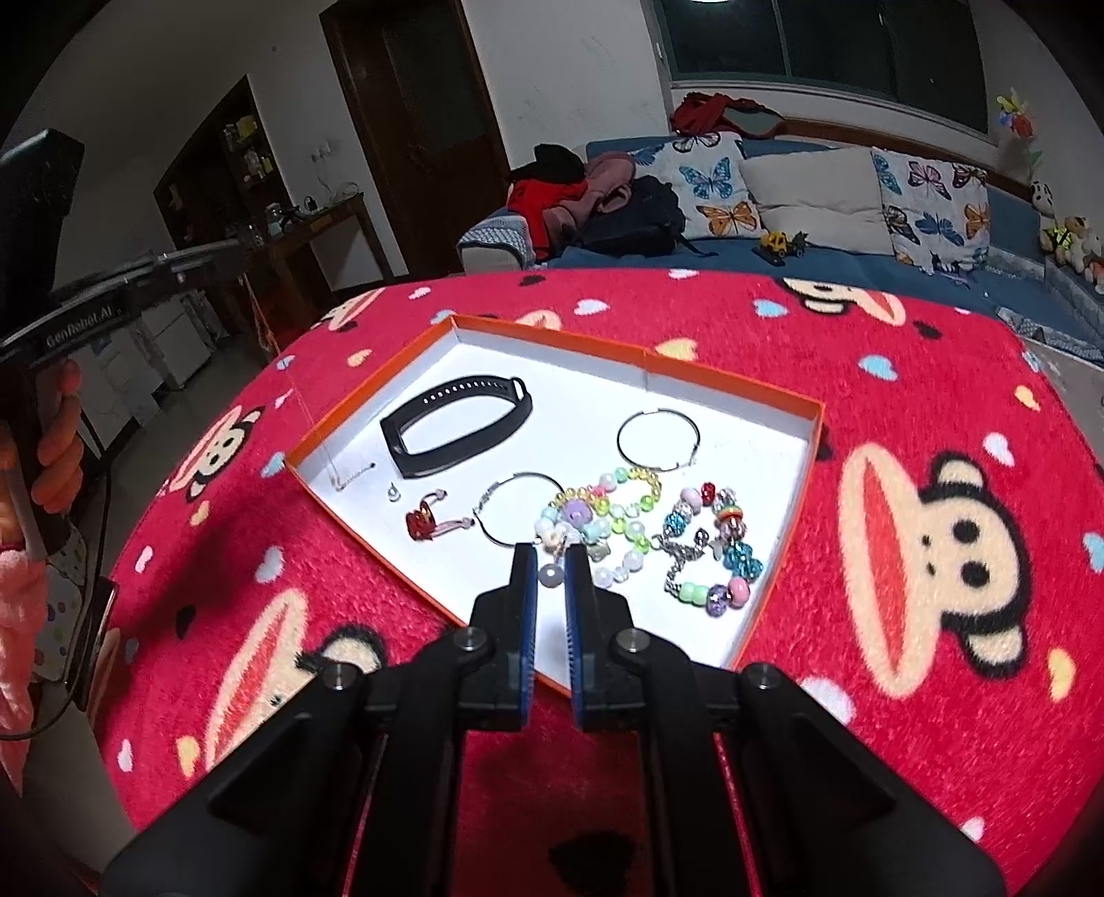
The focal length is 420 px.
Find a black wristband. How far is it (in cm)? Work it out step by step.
Pixel: (446, 456)
Edge pixels: (389, 451), (526, 389)
Apparent size = √((526 - 389)² + (451 - 389)²) = 150 px
Actual size ≈ 10.0 cm
Distance from the camera = focal length · actual size / apparent size = 420 · 10.0 / 150 = 28.0 cm
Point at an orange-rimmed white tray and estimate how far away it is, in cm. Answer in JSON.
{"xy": [760, 434], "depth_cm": 23.1}
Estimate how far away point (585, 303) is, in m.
0.388
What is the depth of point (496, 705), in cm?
6.8
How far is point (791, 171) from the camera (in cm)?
114.0
